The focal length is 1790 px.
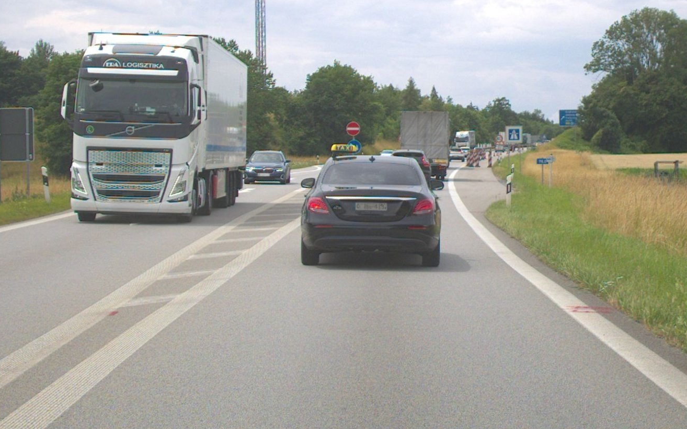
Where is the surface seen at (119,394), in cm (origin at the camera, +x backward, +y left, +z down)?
(-1084, 135, 107)

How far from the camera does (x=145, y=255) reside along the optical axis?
24.3m

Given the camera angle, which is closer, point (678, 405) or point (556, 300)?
point (678, 405)

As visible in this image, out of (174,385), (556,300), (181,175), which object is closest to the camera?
(174,385)

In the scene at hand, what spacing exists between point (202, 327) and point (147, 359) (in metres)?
2.26

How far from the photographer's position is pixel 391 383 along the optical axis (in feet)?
37.4

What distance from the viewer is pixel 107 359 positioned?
499 inches

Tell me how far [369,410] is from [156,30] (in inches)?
1213

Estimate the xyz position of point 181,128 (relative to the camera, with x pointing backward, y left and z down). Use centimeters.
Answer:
(-3745, 338, -178)

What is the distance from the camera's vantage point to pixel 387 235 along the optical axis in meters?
21.8

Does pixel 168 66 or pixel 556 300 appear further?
pixel 168 66

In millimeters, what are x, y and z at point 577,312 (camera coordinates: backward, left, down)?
(-16745, -2190, 911)

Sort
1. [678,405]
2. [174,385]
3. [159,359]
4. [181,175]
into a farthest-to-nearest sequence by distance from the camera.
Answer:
[181,175]
[159,359]
[174,385]
[678,405]

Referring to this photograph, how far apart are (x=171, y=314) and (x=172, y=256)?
8521mm

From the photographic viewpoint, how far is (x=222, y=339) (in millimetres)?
13896

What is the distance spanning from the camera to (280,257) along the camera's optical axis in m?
24.5

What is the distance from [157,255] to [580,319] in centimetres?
972

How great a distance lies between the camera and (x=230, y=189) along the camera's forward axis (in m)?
42.1

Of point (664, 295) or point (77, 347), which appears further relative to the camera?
point (664, 295)

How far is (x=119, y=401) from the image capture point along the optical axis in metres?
10.6

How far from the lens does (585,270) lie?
21.7 metres

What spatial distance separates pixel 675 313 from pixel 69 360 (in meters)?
5.47

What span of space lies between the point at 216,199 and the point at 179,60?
3.13 m
